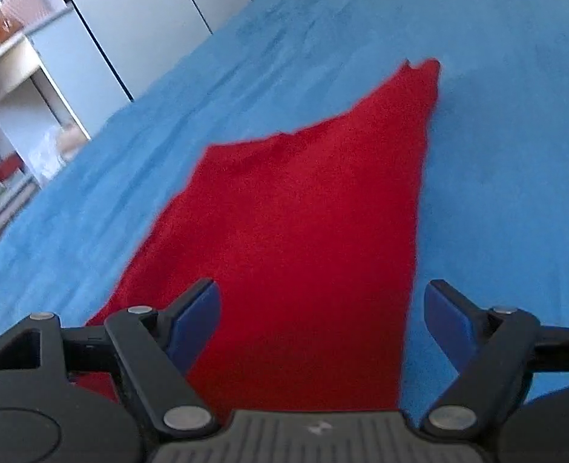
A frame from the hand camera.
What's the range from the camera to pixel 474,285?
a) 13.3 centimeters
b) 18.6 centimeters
b
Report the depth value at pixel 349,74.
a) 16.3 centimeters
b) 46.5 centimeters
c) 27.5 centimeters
b
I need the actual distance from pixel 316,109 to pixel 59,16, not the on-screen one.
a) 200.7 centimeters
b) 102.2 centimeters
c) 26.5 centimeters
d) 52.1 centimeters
b
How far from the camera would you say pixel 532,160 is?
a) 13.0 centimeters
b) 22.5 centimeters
b
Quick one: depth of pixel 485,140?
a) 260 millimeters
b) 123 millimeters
a
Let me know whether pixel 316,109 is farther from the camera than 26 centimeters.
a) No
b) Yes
b
